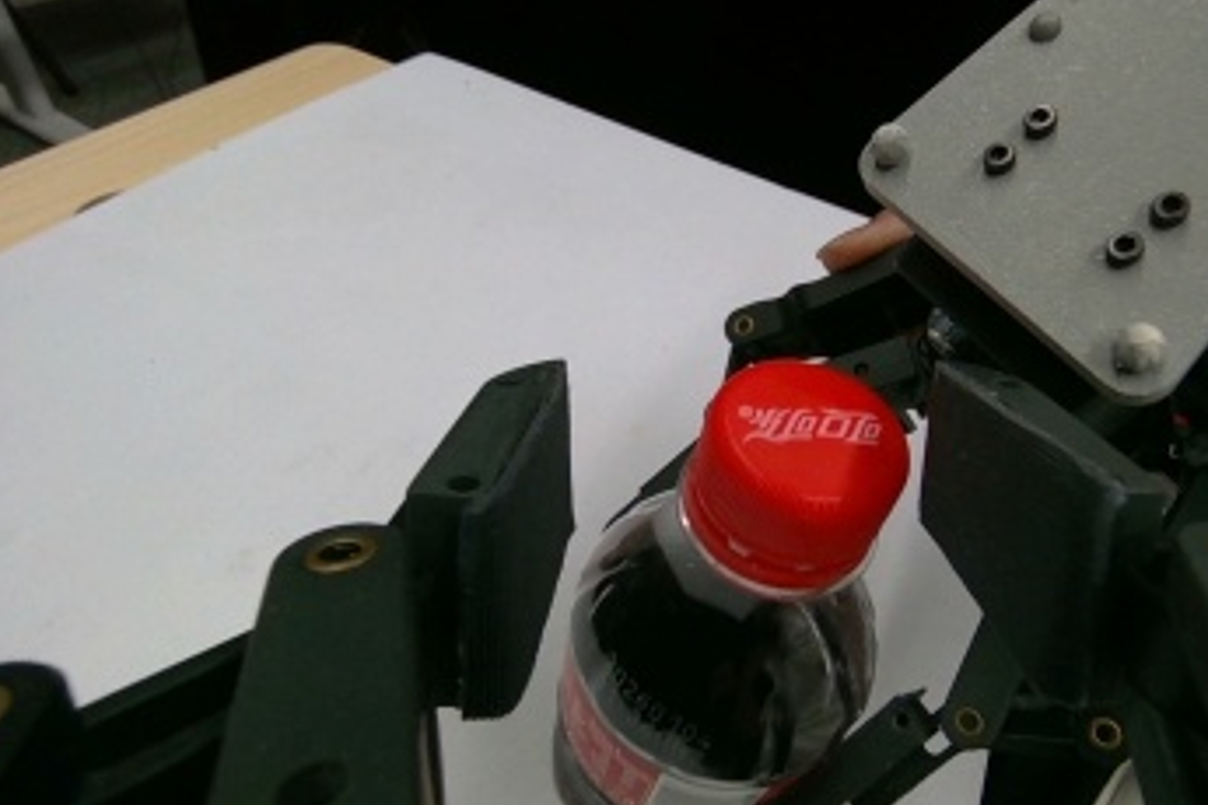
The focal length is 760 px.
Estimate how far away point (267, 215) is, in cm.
41.0
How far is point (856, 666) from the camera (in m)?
0.141
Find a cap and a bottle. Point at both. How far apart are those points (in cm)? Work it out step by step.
Cap: at (796, 470), depth ≈ 11.1 cm
Bottle: at (712, 691), depth ≈ 13.1 cm
Difference across the image ≈ 4.2 cm
Depth difference = 13.1 − 11.1 = 2.0 cm
Total distance = √(difference across the image² + depth difference²) = √(4.2² + 2.0²) = 4.7 cm
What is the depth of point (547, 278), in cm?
41.6
